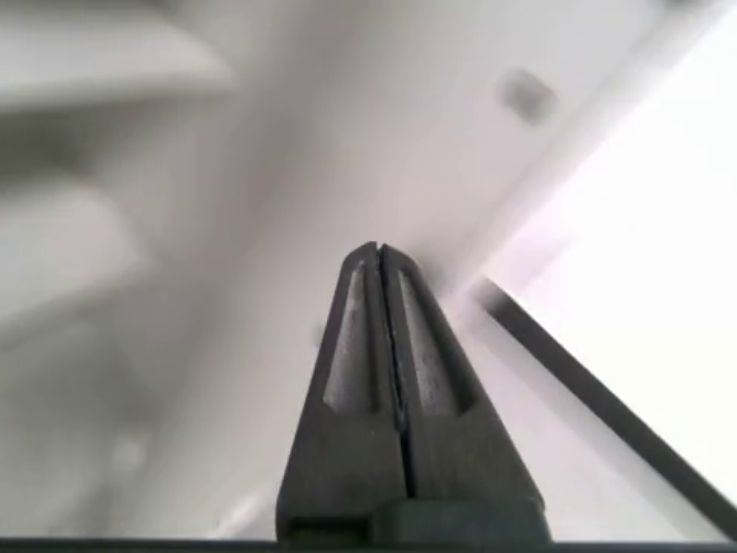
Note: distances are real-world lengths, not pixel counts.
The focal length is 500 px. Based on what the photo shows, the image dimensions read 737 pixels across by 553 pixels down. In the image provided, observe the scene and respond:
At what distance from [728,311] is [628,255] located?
178mm

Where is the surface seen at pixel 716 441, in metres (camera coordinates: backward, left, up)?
(-0.970, -0.651, -0.310)

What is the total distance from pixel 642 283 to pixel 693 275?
78 mm

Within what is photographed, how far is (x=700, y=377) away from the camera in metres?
0.95

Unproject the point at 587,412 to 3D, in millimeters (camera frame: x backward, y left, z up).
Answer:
(-1081, -460, -287)

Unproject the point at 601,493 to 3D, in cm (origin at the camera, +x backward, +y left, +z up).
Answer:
(-99.1, -45.0, -42.3)

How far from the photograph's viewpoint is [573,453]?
1.02 m

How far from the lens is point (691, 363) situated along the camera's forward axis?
37.28 inches

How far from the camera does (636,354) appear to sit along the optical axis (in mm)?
991

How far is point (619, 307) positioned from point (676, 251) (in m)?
0.14

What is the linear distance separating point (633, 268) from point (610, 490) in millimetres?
440

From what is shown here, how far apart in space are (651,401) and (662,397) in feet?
0.07

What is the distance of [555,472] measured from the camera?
3.216 feet

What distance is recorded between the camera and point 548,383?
1.08 metres

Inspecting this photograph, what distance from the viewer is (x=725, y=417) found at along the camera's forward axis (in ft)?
3.11

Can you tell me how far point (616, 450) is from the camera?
1053 mm

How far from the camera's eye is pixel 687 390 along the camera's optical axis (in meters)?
0.97
